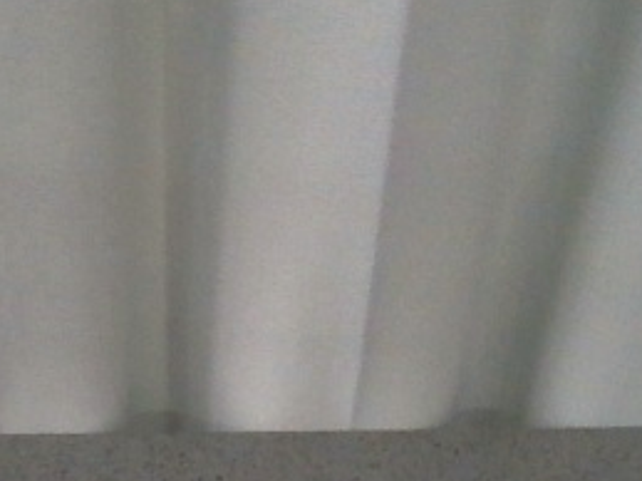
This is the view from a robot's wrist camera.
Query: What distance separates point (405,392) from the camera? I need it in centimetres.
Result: Roughly 58 cm from the viewpoint.
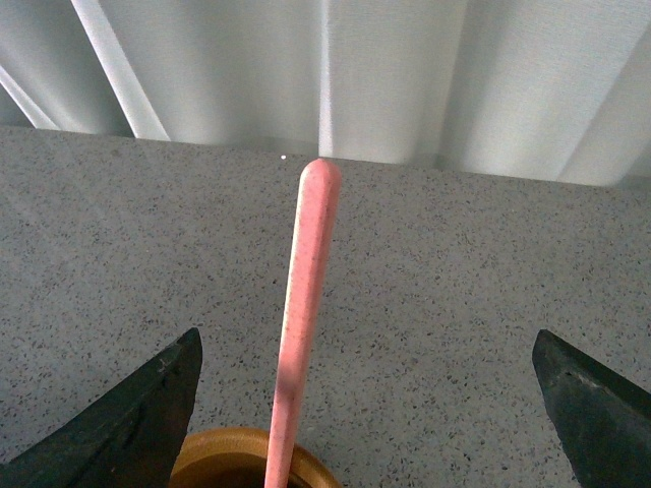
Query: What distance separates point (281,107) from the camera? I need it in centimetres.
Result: Roughly 40 cm from the viewpoint.
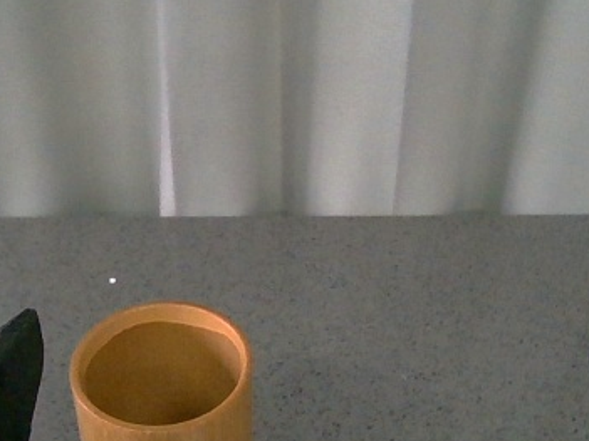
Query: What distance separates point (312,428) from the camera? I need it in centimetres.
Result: Roughly 44 cm from the viewpoint.
